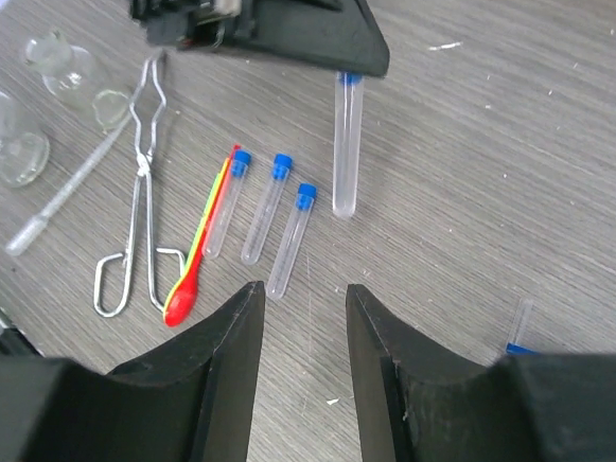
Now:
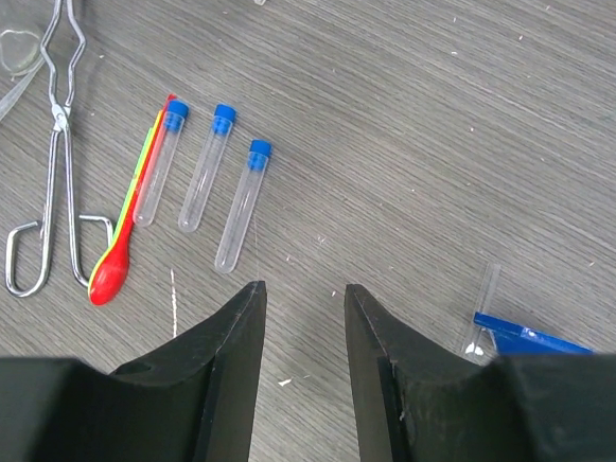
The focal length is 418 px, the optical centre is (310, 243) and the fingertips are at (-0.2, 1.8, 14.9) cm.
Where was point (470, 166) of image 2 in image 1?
[503, 209]
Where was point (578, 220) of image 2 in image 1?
[608, 260]
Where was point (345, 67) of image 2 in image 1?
[388, 120]
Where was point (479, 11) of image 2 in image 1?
[512, 69]
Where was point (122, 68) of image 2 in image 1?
[195, 122]
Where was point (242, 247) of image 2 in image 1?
[292, 277]
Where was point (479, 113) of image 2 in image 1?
[512, 161]
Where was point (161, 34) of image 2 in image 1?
[229, 93]
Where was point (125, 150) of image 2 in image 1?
[196, 193]
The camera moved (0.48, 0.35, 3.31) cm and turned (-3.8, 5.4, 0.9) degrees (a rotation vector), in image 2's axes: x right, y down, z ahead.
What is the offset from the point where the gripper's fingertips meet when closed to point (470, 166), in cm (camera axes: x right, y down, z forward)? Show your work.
Same point in image 1: (503, 209)
Lens distortion: small
With the camera's turn undone = (503, 209) rotated by (3.8, -5.4, -0.9) degrees = (458, 180)
Shift in y = 180 - 166 = 14 px
Pixels from centre = 180 - 243 = -63 px
Depth = (focal length · move down - pixels from centre · move ahead) / shift = (418 · 0.35 - (-63) · 3.31) / 14 = (146.3 - (-208.53)) / 14 = 354.83 / 14 = 25.3 cm
Right of the camera = (x - centre x) · depth / focal length = (470 - 310) · 25.3 / 418 = 9.7 cm
Down from the camera = (y - centre y) · depth / focal length = (166 - 243) · 25.3 / 418 = -4.7 cm
Offset = (right, down, depth) - fingertips = (9.7, -4.7, 25.3) - (-0.2, 1.8, 14.9) = (9.9, -6.5, 10.4) cm
If I closed now, would that point be between the fingertips? no
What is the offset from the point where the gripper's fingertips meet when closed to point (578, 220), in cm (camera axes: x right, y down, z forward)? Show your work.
Same point in image 1: (608, 260)
Lens distortion: small
With the camera's turn undone = (608, 260) rotated by (3.8, -5.4, -0.9) degrees = (552, 228)
Shift in x = 552 - 578 = -26 px
Pixels from centre = 552 - 310 = 242 px
Depth = (focal length · move right - pixels from centre · move ahead) / shift = (418 · 0.48 - 242 · 3.31) / (-26) = (200.64 - 801.02) / (-26) = -600.38 / (-26) = 23.1 cm
Right of the camera ≈ 15.0 cm
Down from the camera ≈ -1.2 cm
Offset = (right, down, depth) - fingertips = (15.0, -1.2, 23.1) - (-0.2, 1.8, 14.9) = (15.2, -3.0, 8.2) cm
If I closed now, would that point be between the fingertips? no
